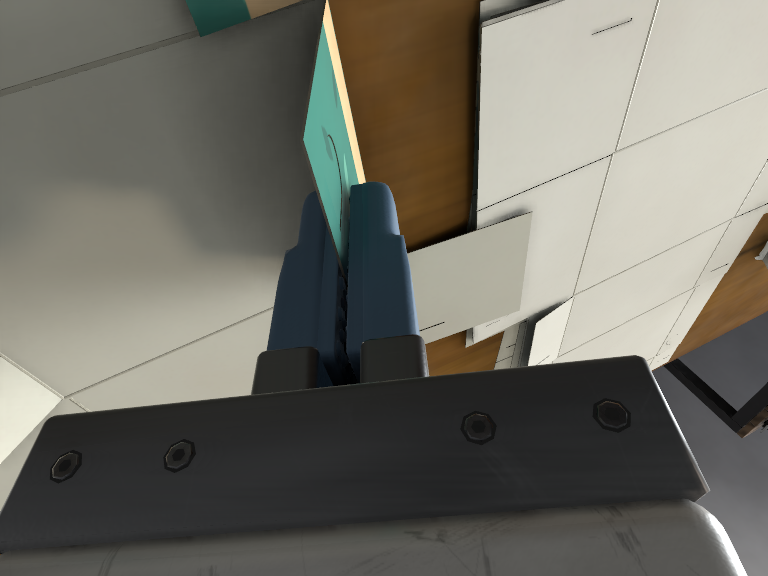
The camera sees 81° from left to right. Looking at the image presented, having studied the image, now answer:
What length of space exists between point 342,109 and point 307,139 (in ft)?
0.183

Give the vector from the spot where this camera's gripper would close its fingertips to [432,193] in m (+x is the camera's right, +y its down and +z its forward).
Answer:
(0.027, -0.025, 0.056)

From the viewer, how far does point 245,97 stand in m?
0.130

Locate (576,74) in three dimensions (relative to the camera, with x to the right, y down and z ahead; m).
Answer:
(0.073, -0.081, 0.170)

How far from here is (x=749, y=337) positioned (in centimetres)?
239.2

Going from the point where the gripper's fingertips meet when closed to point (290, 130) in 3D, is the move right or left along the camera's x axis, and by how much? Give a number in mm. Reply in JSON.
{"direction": "left", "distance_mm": 23}

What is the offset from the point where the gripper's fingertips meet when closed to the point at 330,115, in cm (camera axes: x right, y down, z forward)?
(-0.5, -2.5, -2.7)

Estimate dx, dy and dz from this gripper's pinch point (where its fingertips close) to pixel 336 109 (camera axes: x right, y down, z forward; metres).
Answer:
(-0.005, -0.031, -0.016)

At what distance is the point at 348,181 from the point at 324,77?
27mm

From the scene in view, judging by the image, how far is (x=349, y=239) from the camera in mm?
102

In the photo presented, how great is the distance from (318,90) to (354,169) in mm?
46

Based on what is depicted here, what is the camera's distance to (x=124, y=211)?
0.137 metres

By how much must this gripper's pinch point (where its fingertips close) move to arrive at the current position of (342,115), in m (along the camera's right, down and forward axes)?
(-0.004, -0.033, -0.006)

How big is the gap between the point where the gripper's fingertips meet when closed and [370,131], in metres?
0.047

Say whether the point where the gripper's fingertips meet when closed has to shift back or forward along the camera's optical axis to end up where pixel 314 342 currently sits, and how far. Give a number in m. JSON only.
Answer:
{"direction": "back", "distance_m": 0.047}

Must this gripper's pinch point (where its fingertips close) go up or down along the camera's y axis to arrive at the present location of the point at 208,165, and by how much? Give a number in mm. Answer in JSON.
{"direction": "up", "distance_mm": 23}

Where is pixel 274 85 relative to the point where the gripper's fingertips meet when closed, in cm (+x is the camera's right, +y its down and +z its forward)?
(-2.5, -4.5, 0.1)

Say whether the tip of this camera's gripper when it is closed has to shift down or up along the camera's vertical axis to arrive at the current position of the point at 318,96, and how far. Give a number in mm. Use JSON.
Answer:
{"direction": "up", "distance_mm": 24}

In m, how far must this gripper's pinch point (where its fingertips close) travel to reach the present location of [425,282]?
0.093

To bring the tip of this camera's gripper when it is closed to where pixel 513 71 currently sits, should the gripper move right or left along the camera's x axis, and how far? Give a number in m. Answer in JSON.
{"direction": "right", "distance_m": 0.053}
